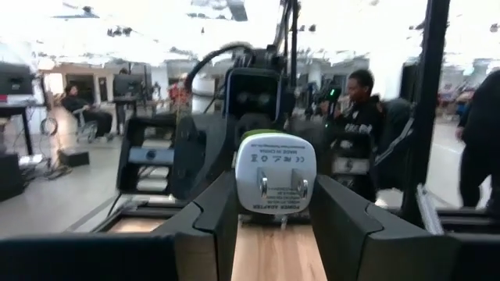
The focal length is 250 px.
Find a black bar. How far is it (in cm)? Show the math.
Position in the image: (417, 163)
Endpoints: (416, 110), (434, 112)
Size in the image = sqrt((434 - 416)^2 + (112 - 110)^2) = 18 px
Actual size: about 3.8 cm
Distance = focal length * actual size / size in the image = 250 * 3.8 / 18 = 52.8 cm
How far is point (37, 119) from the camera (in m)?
3.547
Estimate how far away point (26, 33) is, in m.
3.894
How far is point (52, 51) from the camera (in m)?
4.145
